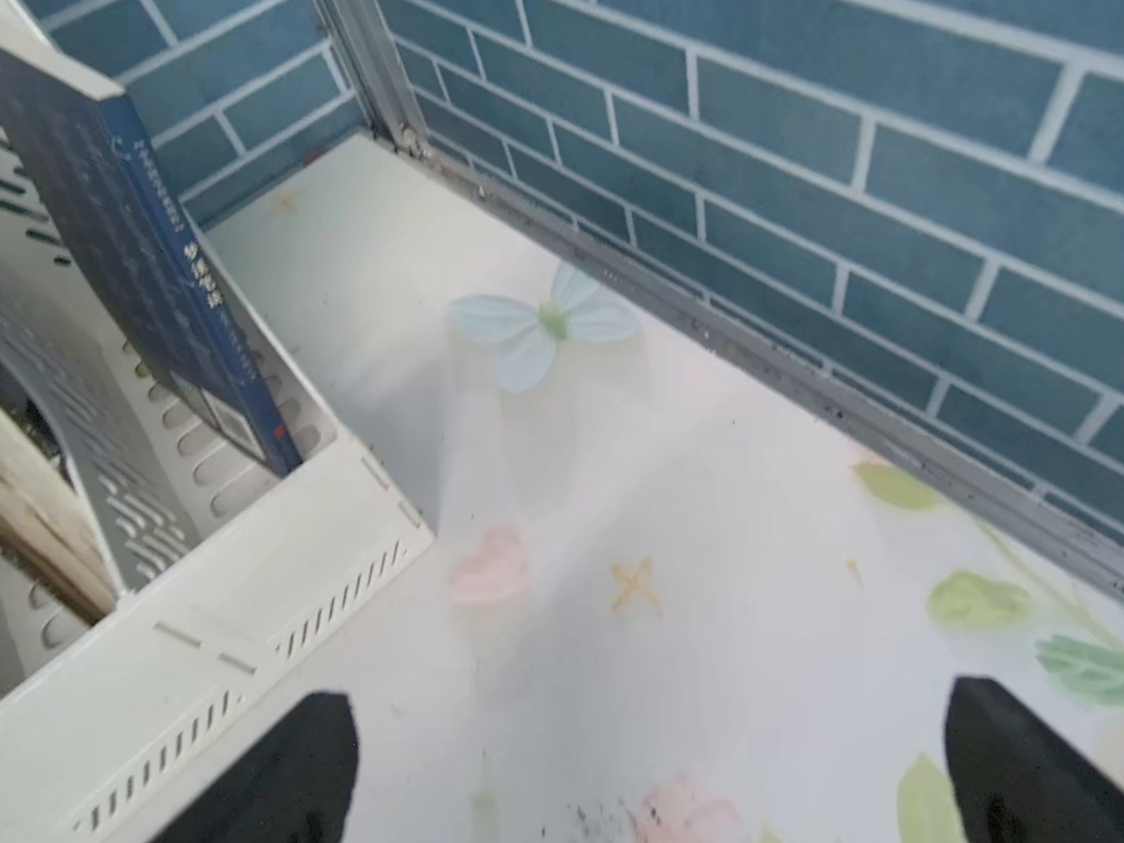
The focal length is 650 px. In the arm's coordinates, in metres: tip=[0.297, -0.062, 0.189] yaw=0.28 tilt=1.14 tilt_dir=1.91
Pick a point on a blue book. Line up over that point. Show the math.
Blue book: at (65, 112)
Spot straight below the gripper: (694, 821)
Error right in the image ≈ -0.201 m
Error up in the image ≈ 0.178 m
Image right, in the arm's axes = (cos(yaw), sin(yaw)) = (cos(0.28), sin(0.28)) = (0.961, 0.276)
Image up, in the arm's axes = (-sin(yaw), cos(yaw)) = (-0.276, 0.961)
Move = error right × image right + error up × image up = -0.201 × (0.961, 0.276) + 0.178 × (-0.276, 0.961) = (-0.242, 0.116) m
Target = tip + move = (0.297, -0.062) + (-0.242, 0.116) = (0.055, 0.054) m
Length of the move = √((-0.242)² + 0.116²) = 0.268 m
Already lined up (within 0.02 m)? 0.268 ≥ 0.02, so no
